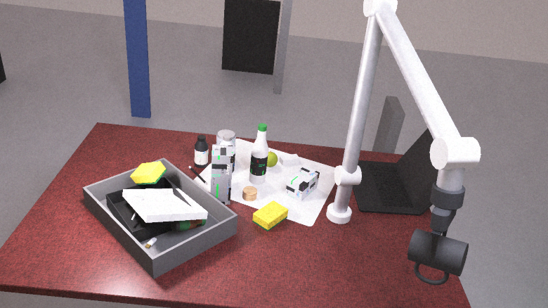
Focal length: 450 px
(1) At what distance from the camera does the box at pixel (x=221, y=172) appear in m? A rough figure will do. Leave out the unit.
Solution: 1.5
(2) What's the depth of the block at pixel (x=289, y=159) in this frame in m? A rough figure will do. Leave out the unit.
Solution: 1.8
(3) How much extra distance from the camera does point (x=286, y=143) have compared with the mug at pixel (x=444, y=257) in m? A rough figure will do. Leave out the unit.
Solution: 1.0
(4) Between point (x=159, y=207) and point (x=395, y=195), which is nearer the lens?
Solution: point (x=159, y=207)
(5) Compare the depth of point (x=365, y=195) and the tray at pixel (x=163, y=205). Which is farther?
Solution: point (x=365, y=195)
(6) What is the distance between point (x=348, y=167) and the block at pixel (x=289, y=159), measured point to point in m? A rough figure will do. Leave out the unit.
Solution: 0.4
